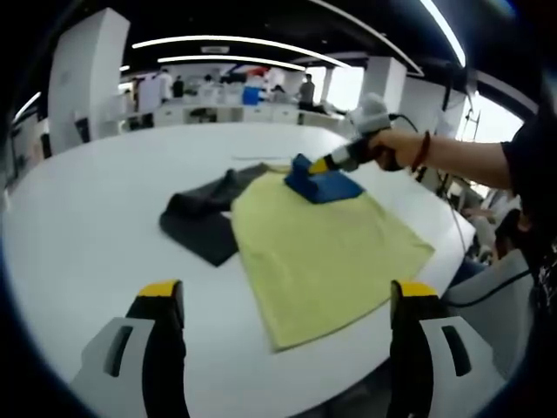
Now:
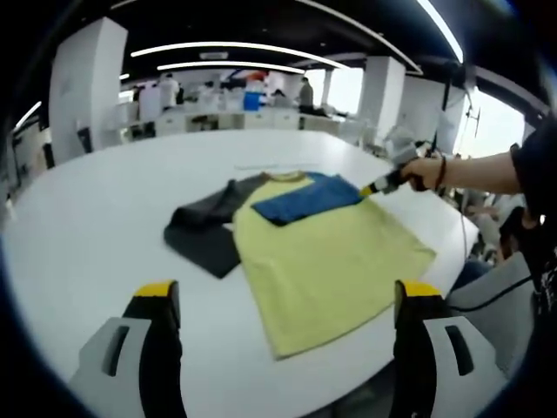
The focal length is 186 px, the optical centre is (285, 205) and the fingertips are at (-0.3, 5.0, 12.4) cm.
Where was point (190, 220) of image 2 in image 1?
[186, 206]
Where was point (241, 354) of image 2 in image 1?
[238, 346]
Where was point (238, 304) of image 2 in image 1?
[236, 293]
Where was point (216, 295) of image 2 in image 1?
[214, 284]
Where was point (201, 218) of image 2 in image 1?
[198, 204]
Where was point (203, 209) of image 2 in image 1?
[200, 196]
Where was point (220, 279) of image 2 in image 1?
[217, 267]
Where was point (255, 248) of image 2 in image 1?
[253, 238]
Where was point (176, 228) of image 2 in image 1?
[172, 214]
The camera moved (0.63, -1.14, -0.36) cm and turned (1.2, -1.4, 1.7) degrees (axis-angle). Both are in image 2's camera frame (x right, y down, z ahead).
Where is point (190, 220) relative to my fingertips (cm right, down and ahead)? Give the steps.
In image 1: (186, 206)
Lens distortion: small
Corrected for the turn = (186, 206) rotated by (-1.2, 1.4, -1.7) degrees = (192, 213)
Parallax in y = 213 − 220 = -7 px, too small to triangulate
Depth by eye ≈ 29.4 cm
Right of the camera ≈ -16.7 cm
Down from the camera ≈ 2.8 cm
From the fingertips = (right, down, depth) − fingertips = (-16.7, 2.8, 29.4) − (-0.3, 5.0, 12.4) = (-16.4, -2.2, 17.0) cm
If I closed now, would that point be between the fingertips? no
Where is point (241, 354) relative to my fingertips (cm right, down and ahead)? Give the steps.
In image 1: (238, 346)
Lens distortion: too large to triangulate
Depth by eye ≈ 14.8 cm
Right of the camera ≈ -4.8 cm
Down from the camera ≈ 16.3 cm
From the fingertips = (right, down, depth) − fingertips = (-4.8, 16.3, 14.8) − (-0.3, 5.0, 12.4) = (-4.5, 11.3, 2.4) cm
If I closed now, would that point be between the fingertips? no
